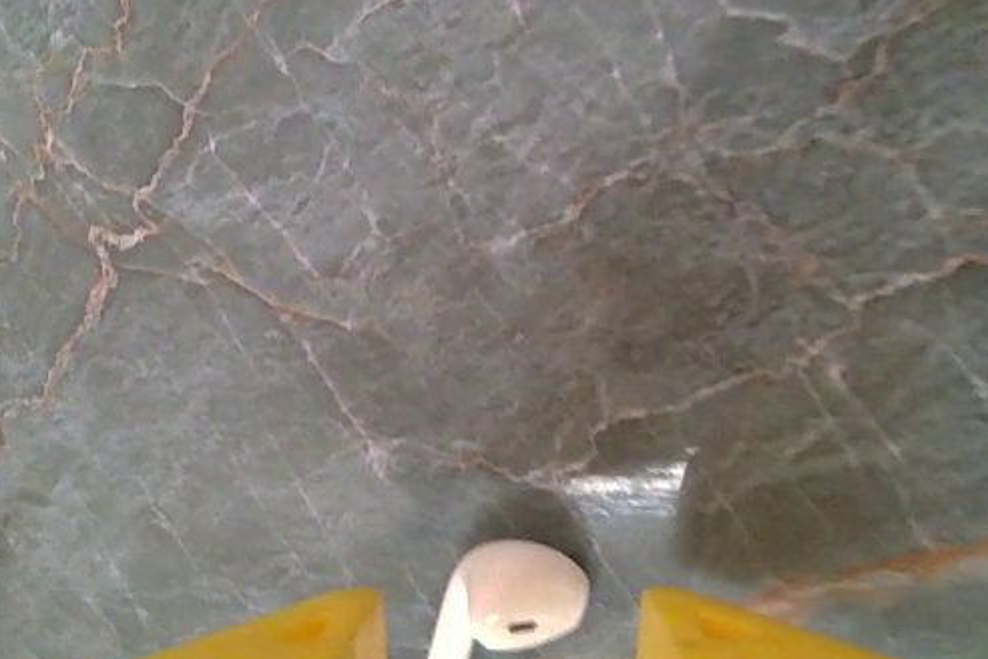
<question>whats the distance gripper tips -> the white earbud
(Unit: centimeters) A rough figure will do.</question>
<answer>~1 centimetre</answer>
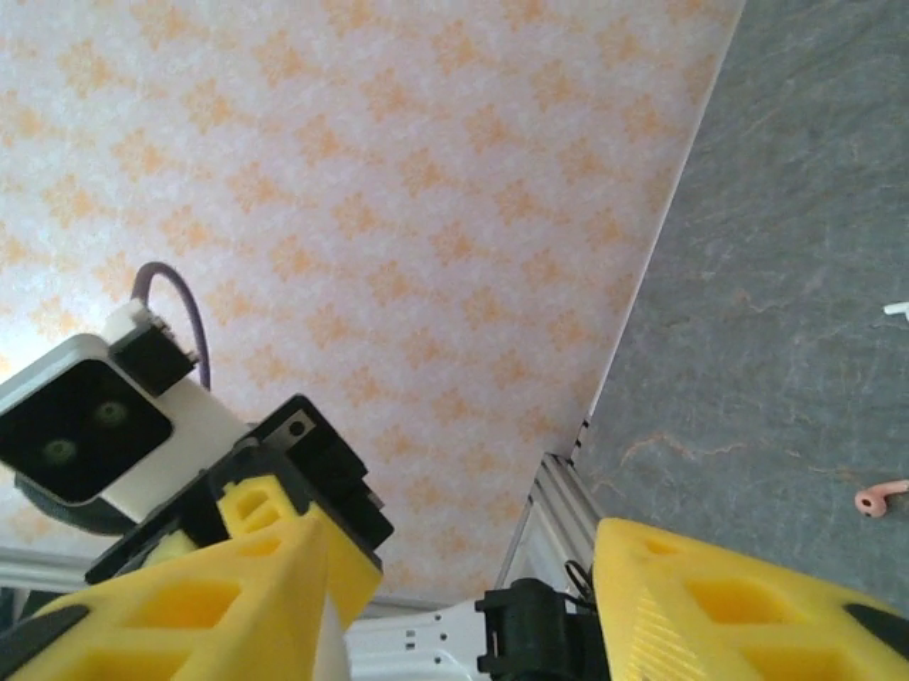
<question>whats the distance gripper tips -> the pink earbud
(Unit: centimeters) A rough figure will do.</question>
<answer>~34 centimetres</answer>
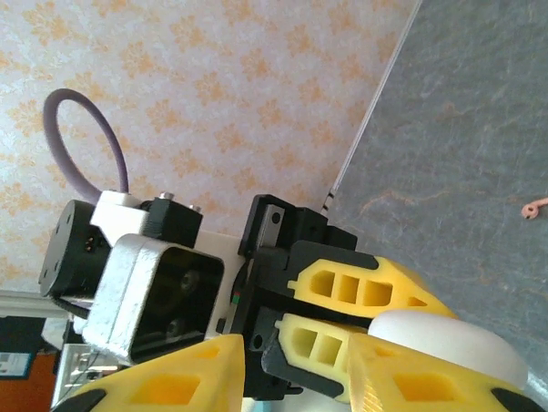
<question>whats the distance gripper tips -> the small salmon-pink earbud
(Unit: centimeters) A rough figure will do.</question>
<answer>~39 centimetres</answer>
